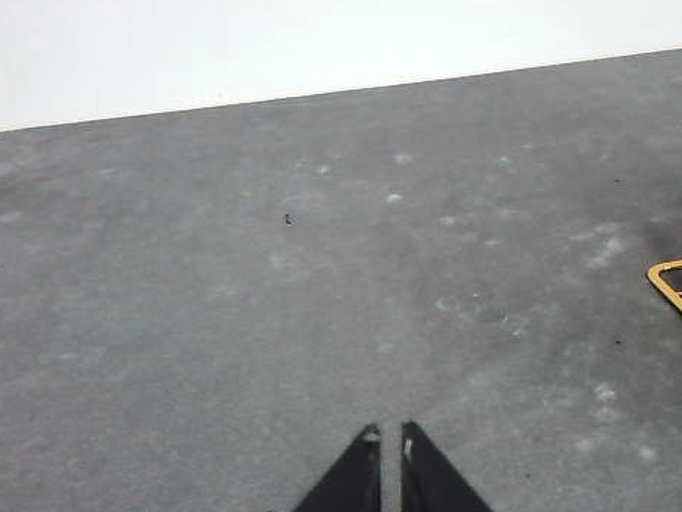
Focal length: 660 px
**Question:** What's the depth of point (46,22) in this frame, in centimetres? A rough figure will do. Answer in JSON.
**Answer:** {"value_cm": 65}

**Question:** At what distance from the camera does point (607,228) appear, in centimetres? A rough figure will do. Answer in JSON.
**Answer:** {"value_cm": 41}

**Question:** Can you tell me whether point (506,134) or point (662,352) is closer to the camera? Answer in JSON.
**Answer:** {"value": "point (662,352)"}

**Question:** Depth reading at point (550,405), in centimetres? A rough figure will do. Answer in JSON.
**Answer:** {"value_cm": 28}

